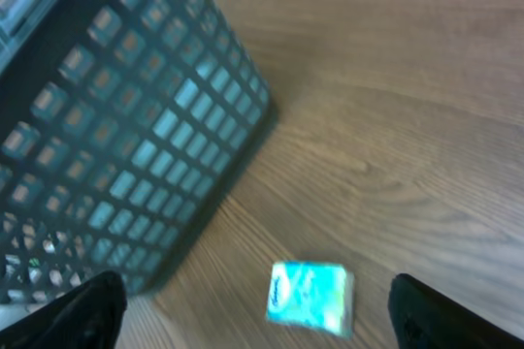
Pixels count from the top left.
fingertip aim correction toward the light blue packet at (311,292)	right by 4.4 cm, then down by 13.6 cm
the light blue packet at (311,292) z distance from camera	27.3 cm
